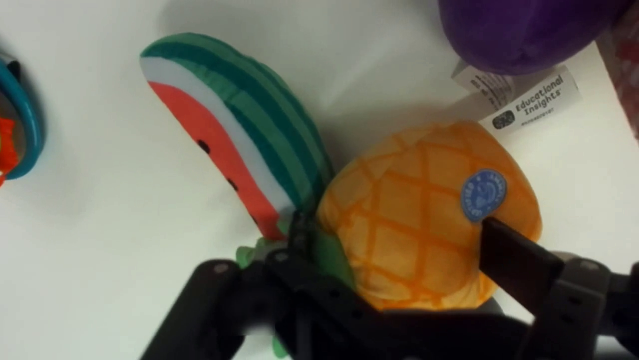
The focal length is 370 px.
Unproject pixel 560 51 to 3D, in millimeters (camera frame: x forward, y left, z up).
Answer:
(126, -82, 45)

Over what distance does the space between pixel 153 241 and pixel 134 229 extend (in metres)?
0.016

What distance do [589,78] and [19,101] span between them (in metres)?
0.303

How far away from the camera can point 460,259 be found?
15.2cm

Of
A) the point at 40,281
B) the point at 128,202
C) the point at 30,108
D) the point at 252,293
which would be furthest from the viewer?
the point at 40,281

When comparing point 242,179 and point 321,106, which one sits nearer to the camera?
point 242,179

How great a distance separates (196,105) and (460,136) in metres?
0.117

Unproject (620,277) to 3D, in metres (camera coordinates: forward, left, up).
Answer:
(0.111, -0.090, -0.029)

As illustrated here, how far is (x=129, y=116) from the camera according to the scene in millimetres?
220

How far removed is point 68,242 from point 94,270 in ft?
0.096

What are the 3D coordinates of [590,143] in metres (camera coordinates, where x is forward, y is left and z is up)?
(0.185, -0.136, 0.019)

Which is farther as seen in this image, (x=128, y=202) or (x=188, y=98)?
(x=128, y=202)

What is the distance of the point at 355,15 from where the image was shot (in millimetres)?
173

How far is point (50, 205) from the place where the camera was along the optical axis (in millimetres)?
264

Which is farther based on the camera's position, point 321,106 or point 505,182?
point 321,106

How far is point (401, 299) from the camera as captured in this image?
0.149m

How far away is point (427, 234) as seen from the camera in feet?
0.495

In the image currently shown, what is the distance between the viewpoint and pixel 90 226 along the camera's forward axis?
26.8 centimetres

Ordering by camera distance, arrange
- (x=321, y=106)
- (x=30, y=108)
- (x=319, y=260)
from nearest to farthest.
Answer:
(x=319, y=260) → (x=321, y=106) → (x=30, y=108)

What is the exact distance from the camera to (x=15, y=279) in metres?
0.312

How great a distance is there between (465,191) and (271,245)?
0.285 feet

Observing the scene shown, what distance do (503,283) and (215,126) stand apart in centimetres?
13.3

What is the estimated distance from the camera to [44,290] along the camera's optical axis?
31.4cm
